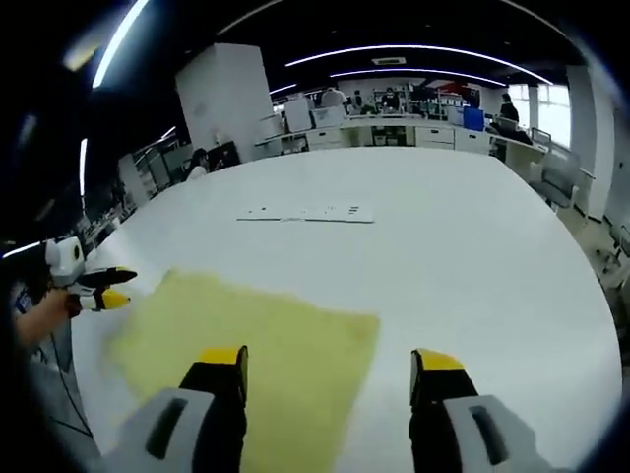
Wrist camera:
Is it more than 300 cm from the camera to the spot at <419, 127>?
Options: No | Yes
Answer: No
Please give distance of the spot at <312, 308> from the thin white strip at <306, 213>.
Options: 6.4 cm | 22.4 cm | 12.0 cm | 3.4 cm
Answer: 22.4 cm
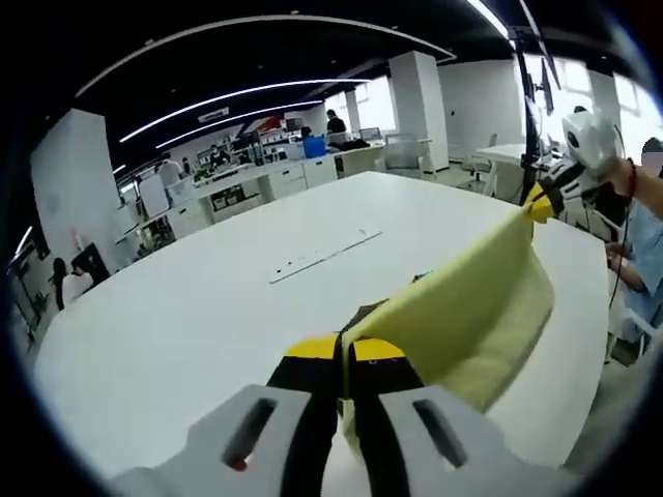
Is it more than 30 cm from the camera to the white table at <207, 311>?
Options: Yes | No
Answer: Yes
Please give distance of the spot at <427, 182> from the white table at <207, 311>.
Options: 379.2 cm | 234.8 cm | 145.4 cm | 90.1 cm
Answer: 90.1 cm
